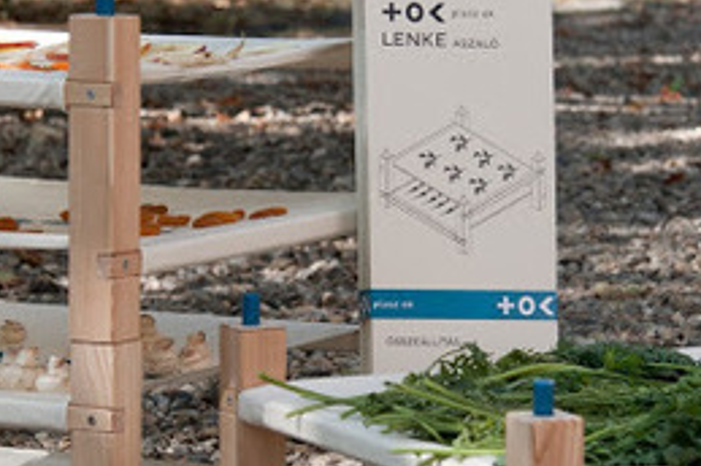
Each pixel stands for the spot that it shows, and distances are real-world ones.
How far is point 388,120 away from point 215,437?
1.15 metres

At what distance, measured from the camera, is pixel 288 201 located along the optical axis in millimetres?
4379

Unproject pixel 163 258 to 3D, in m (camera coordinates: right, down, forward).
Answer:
(-0.28, 0.04, 3.81)

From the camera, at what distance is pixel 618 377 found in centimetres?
378

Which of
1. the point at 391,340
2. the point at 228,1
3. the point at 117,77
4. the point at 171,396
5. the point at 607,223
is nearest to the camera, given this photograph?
the point at 117,77

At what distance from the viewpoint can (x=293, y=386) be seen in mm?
3801

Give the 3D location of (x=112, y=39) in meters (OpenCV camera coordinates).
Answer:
(-0.34, -0.28, 3.65)

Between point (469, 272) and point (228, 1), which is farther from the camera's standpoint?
point (228, 1)

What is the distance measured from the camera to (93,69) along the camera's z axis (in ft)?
12.0

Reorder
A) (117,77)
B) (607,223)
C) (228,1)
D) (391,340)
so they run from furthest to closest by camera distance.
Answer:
(228,1) → (607,223) → (391,340) → (117,77)

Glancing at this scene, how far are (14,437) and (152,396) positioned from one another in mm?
350

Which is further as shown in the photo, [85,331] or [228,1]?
[228,1]

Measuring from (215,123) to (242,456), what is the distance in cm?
604

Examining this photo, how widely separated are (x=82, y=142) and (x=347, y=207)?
73 centimetres

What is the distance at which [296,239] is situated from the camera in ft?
13.5

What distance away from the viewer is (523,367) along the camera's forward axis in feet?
12.4

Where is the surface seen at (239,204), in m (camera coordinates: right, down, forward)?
(-0.19, -0.05, 4.37)

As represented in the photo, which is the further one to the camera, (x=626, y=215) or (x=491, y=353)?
(x=626, y=215)

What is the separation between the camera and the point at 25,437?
18.0ft

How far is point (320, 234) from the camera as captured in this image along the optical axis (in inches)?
167

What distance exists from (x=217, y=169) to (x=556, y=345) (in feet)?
14.9

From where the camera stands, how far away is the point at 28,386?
3.93 metres

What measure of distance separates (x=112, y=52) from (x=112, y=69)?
23 mm
